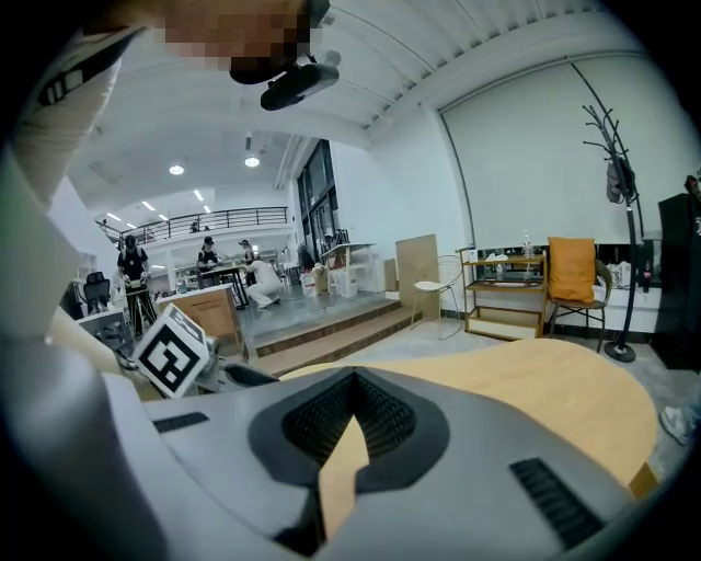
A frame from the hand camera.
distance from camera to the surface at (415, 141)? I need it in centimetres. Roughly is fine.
156 centimetres

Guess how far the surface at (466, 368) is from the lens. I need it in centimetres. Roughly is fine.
37 centimetres

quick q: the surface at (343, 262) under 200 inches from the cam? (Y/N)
Y

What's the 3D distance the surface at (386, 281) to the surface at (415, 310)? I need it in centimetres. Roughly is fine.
69 centimetres

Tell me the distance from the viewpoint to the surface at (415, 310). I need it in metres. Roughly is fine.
1.94 metres

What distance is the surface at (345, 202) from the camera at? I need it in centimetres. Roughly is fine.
299 centimetres

